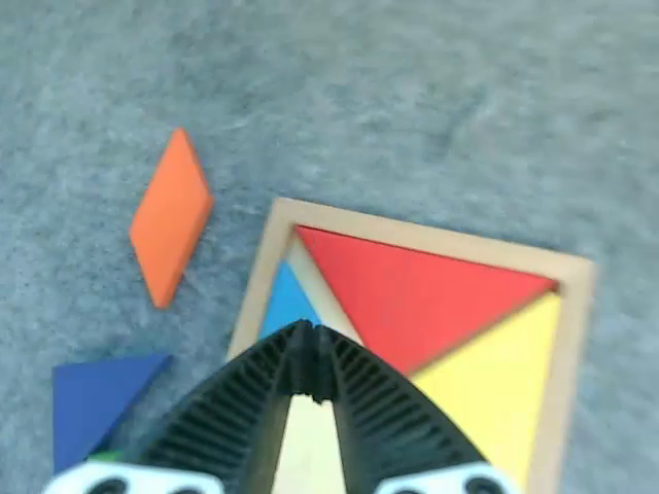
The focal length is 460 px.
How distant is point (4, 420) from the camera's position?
0.19m

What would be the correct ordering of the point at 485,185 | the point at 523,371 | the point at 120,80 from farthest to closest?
the point at 120,80 → the point at 485,185 → the point at 523,371

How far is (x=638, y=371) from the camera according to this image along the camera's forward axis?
0.16 m

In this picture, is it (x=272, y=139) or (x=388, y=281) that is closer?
(x=388, y=281)

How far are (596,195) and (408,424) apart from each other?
0.436 ft

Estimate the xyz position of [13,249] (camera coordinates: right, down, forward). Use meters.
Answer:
(-0.143, 0.001, 0.204)

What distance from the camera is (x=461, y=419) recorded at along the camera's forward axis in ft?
0.52

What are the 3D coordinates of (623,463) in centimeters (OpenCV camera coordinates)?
(9.6, 7.4, 15.8)

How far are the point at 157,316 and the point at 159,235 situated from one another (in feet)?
0.11

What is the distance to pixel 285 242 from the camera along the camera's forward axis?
17.9cm

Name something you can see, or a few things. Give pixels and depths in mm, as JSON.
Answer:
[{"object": "light blue triangle", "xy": [286, 304], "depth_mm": 174}, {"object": "red triangle", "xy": [412, 290], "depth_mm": 168}, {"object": "square wooden tray", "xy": [259, 275], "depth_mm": 178}, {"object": "yellow triangle", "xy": [499, 381], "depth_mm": 159}]

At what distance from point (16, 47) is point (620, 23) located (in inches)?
10.80

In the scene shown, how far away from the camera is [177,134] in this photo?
0.19 meters

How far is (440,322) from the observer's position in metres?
0.17

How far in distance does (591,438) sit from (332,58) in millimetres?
179

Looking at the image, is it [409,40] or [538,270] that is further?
[409,40]

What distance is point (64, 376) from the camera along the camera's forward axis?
180 millimetres

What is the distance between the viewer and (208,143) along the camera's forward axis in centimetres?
20.2
